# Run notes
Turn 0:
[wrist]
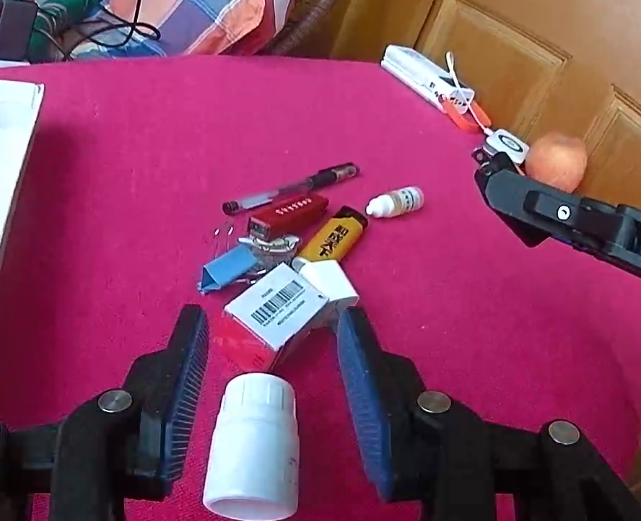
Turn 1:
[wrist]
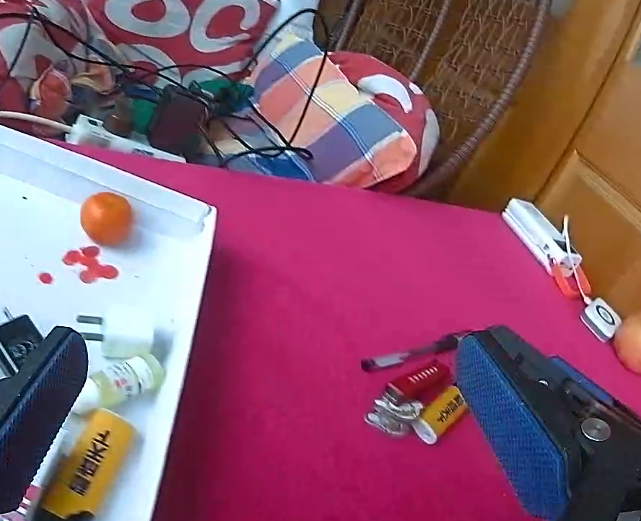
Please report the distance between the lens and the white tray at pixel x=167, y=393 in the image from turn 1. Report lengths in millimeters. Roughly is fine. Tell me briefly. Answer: Approximately 214 millimetres.
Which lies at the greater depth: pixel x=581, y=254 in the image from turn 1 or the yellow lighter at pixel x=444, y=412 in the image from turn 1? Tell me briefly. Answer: pixel x=581, y=254 in the image from turn 1
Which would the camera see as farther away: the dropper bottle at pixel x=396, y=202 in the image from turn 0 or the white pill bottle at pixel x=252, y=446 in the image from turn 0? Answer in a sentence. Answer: It would be the dropper bottle.
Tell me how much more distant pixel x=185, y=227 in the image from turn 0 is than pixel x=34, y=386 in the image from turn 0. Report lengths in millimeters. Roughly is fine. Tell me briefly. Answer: Estimated 109 millimetres.
